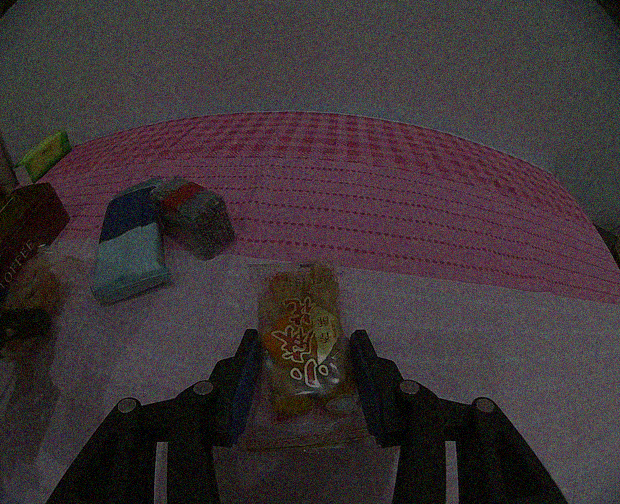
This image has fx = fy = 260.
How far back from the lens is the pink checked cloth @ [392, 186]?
222mm
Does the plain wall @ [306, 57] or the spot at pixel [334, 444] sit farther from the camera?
The plain wall @ [306, 57]
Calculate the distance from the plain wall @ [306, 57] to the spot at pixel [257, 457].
428mm
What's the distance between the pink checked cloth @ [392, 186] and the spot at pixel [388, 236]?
67mm
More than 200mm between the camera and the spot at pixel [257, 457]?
No
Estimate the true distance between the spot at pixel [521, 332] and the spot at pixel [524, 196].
211mm
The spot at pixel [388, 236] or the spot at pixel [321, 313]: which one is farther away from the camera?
The spot at pixel [388, 236]
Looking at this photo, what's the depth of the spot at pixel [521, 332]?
125mm
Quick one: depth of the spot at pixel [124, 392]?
97mm
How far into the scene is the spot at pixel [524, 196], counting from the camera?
241mm
